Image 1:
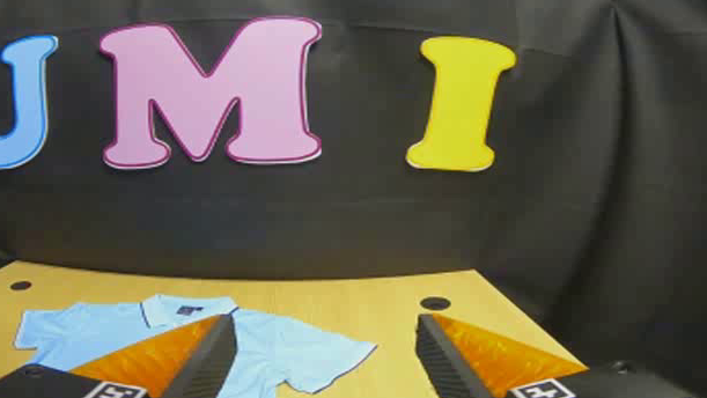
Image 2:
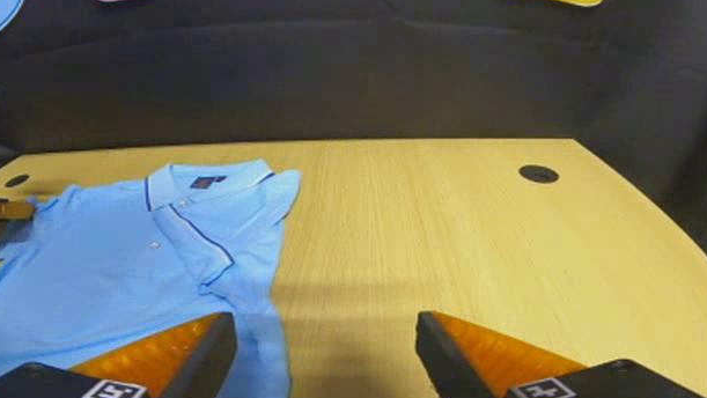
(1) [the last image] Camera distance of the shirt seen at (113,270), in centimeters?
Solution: 28.9
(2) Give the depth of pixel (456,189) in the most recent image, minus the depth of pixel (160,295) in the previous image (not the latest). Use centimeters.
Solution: -17.8
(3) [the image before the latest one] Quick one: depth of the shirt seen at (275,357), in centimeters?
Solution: 46.6
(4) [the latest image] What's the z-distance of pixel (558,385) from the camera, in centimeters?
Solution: 6.9
